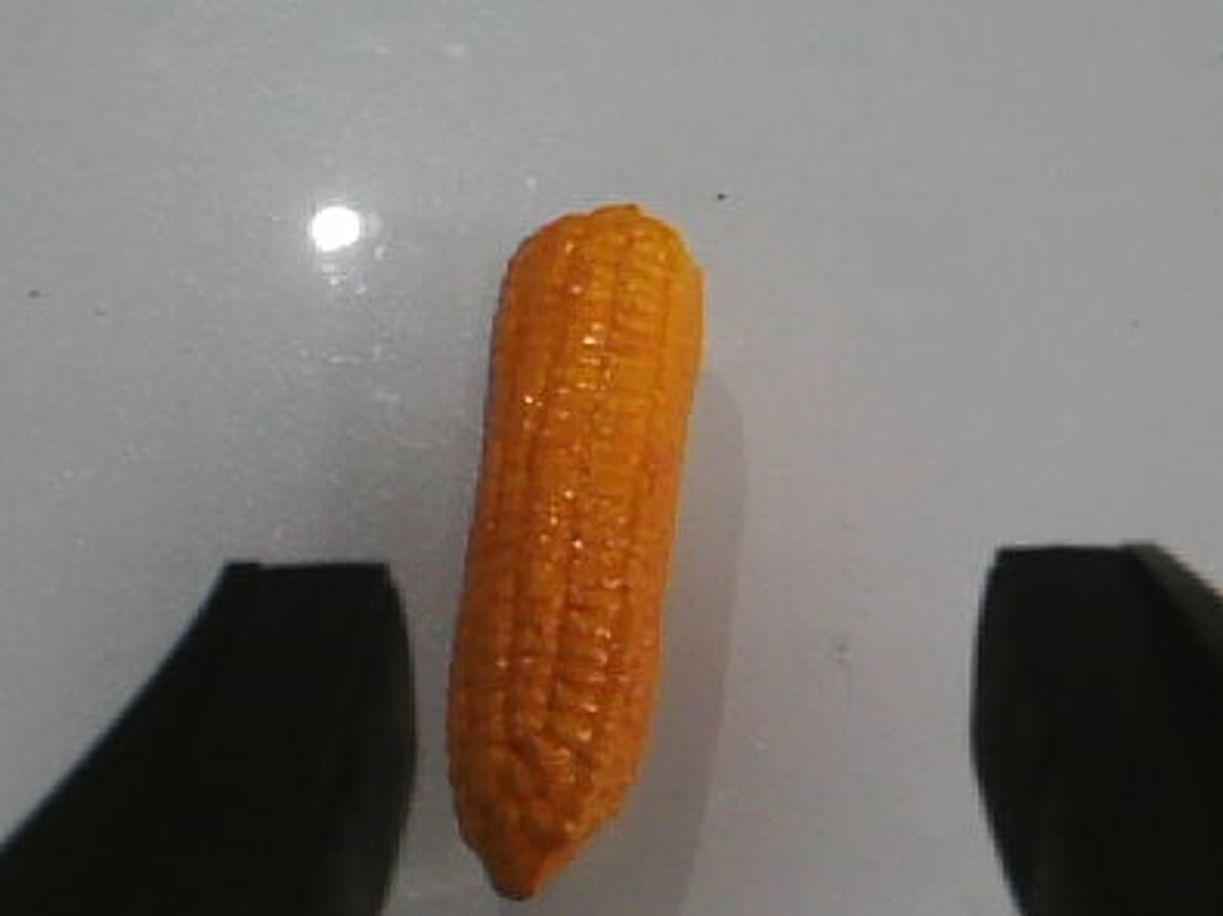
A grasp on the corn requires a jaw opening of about 0.038 metres.
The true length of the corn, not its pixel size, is 0.134 metres.
